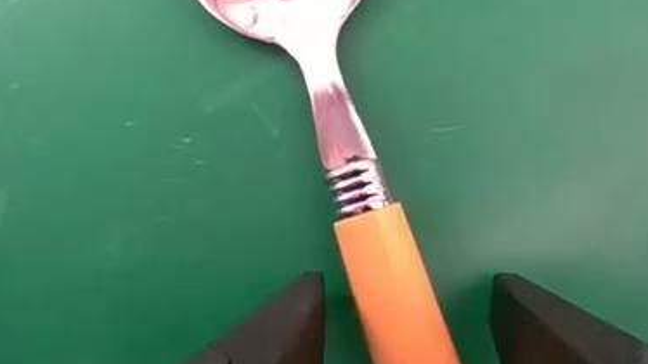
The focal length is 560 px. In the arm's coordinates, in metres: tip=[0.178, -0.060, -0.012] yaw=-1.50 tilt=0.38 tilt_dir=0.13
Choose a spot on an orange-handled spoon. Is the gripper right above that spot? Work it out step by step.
Orange-handled spoon: at (320, 87)
Going straight down, the gripper lands at: (412, 295)
Error right in the image ≈ -0.017 m
Error up in the image ≈ 0.040 m
Image right, in the arm's axes = (cos(yaw), sin(yaw)) = (cos(-1.50), sin(-1.50)) = (0.071, -0.997)
Image up, in the arm's axes = (-sin(yaw), cos(yaw)) = (0.997, 0.071)
Move = error right × image right + error up × image up = -0.017 × (0.071, -0.997) + 0.040 × (0.997, 0.071) = (0.039, 0.020) m
Goal = tip + move = (0.178, -0.060) + (0.039, 0.020) = (0.217, -0.040) m
Length of the move = √(0.039² + 0.020²) = 0.044 m
Lined up (within 0.02 m)? 0.044 ≥ 0.02, so no
